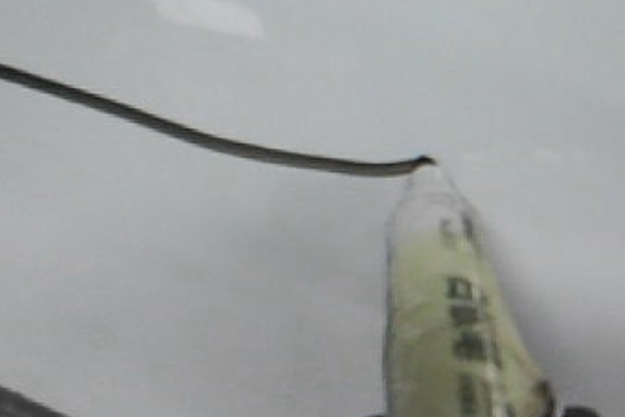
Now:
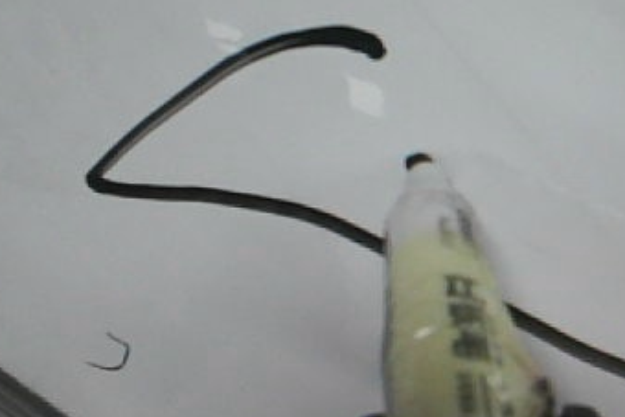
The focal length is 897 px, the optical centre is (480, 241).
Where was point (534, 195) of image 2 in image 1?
[149, 14]
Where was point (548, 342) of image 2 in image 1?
[191, 147]
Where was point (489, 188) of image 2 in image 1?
[112, 13]
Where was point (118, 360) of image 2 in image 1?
out of view
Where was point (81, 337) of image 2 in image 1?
out of view
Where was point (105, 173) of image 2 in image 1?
out of view
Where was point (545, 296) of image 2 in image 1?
[179, 105]
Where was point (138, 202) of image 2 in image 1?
out of view
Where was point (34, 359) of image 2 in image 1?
out of view
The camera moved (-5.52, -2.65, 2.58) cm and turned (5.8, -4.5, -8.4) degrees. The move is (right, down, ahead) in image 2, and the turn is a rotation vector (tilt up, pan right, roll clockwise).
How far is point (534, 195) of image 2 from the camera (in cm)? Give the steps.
Match in image 1: (149, 14)
Lens distortion: small
With the camera's turn undone = (149, 14) rotated by (-5.8, 4.5, 8.4) degrees = (261, 74)
Parallax in x = 261 - 534 = -273 px
Pixels from centre = 261 - 480 = -219 px
Depth = (focal length · move right - pixels from centre · move ahead) / parallax = (897 · (-5.52) - (-219) · 2.58) / (-273) = (-4951.44 - (-565.02)) / (-273) = -4386.42 / (-273) = 16.1 cm
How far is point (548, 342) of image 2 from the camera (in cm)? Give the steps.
Match in image 1: (191, 147)
Lens distortion: small
With the camera's turn undone = (191, 147) rotated by (-5.8, 4.5, 8.4) degrees = (278, 204)
Parallax in x = 278 - 548 = -270 px
Pixels from centre = 278 - 480 = -202 px
Depth = (focal length · move right - pixels from centre · move ahead) / parallax = (897 · (-5.52) - (-202) · 2.58) / (-270) = (-4951.44 - (-521.16)) / (-270) = -4430.28 / (-270) = 16.4 cm
